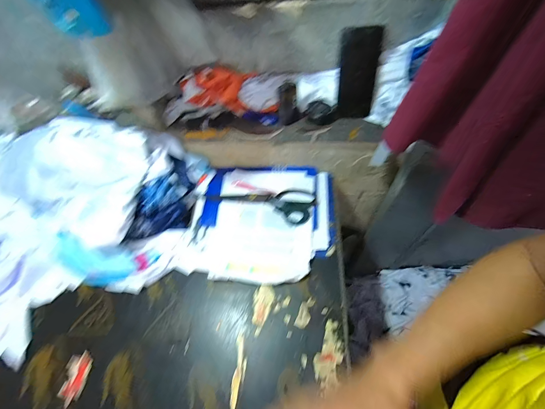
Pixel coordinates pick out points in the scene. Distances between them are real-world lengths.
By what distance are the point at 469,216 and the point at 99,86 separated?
692 millimetres

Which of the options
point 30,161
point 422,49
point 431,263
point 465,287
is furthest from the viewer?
point 431,263

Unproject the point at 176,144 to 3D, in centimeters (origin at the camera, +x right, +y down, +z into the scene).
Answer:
(-23.3, -14.5, 62.9)

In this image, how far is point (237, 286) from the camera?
579mm

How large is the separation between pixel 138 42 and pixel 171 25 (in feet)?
0.227

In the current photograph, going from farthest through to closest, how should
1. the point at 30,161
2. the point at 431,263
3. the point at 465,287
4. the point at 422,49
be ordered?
the point at 431,263, the point at 30,161, the point at 422,49, the point at 465,287

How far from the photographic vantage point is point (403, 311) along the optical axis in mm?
1014

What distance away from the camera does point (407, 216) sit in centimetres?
71.6

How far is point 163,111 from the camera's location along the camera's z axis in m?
0.593

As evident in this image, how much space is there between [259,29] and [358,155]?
1.153ft

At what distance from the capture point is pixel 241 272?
1.880 ft

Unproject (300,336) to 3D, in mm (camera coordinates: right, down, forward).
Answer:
(55, 261, 513)

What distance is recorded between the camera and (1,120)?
2.029ft

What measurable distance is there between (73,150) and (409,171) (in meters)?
0.716

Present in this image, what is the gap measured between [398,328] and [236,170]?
2.903ft

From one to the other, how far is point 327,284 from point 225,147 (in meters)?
0.399

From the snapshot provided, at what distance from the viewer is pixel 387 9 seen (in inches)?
17.65

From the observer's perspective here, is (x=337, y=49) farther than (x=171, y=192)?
No

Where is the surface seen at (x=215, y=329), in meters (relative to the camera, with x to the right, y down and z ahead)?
(-0.118, 0.259, 0.540)

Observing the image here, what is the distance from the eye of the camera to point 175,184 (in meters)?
0.623

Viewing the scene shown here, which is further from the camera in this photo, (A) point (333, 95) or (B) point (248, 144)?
(B) point (248, 144)

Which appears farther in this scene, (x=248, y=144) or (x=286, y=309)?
(x=248, y=144)

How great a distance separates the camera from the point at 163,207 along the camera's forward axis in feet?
1.982
